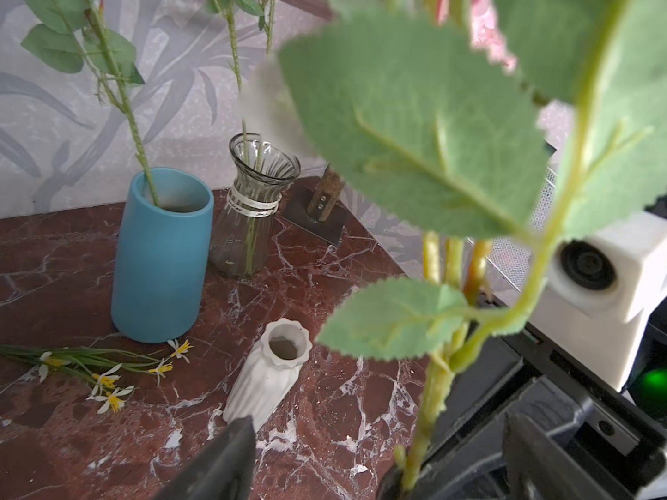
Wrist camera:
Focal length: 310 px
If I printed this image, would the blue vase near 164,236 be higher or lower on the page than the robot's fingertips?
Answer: Higher.
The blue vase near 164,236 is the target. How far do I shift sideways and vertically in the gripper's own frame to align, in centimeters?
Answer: 21.5 centimeters left / 3.5 centimeters down.
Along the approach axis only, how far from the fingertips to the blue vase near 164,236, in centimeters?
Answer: 22.3 centimeters.
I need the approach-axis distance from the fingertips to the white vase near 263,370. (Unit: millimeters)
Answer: 170 millimeters.
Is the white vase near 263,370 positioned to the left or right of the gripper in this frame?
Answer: Left.
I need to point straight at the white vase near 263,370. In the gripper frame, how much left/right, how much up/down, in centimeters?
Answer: 11.8 centimeters left / 15.0 centimeters down.
